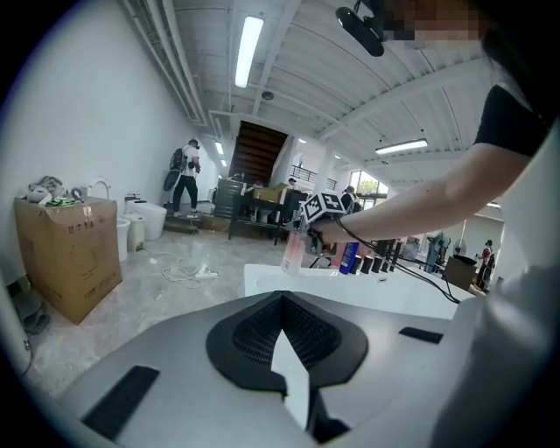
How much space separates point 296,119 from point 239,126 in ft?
4.79

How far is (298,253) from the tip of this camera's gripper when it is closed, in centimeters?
35.2

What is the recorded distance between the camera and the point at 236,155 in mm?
3739

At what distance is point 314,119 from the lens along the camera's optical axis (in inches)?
97.25

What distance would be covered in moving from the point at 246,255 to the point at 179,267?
92.5 centimetres

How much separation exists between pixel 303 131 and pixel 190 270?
3.56 meters

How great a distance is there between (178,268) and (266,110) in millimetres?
3423

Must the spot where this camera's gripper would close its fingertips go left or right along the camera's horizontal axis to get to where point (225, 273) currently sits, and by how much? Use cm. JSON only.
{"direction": "left", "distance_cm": 58.9}

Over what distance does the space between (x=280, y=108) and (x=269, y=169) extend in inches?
85.80

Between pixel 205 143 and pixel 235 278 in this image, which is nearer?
pixel 235 278

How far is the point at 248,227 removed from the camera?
9.602 ft

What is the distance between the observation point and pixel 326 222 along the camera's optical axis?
1.009ft

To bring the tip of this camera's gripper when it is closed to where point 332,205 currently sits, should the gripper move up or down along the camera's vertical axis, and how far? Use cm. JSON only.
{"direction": "up", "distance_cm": 10.2}

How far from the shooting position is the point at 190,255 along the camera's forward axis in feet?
4.74

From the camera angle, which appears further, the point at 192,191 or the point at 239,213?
the point at 239,213

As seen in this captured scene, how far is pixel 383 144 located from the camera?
240.1 centimetres

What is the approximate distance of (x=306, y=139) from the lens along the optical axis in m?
3.03

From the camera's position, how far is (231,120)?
2643 millimetres

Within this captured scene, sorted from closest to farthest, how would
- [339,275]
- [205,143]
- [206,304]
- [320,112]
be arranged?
1. [339,275]
2. [206,304]
3. [320,112]
4. [205,143]

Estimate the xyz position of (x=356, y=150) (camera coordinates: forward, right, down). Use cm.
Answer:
(315.0, 218.6, -211.0)

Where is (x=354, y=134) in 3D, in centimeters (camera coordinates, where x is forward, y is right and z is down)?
(247.8, 175.6, -212.4)

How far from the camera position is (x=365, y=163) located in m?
3.50

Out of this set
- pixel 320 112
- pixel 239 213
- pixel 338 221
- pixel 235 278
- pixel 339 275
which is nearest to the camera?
pixel 338 221

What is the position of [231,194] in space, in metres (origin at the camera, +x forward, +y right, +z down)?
(2.783, -1.063, -0.673)

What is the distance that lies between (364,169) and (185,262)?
4.94 metres

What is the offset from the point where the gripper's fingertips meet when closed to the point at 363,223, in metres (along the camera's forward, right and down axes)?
(0.129, 0.160, -0.056)

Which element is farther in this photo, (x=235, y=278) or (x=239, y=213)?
(x=239, y=213)
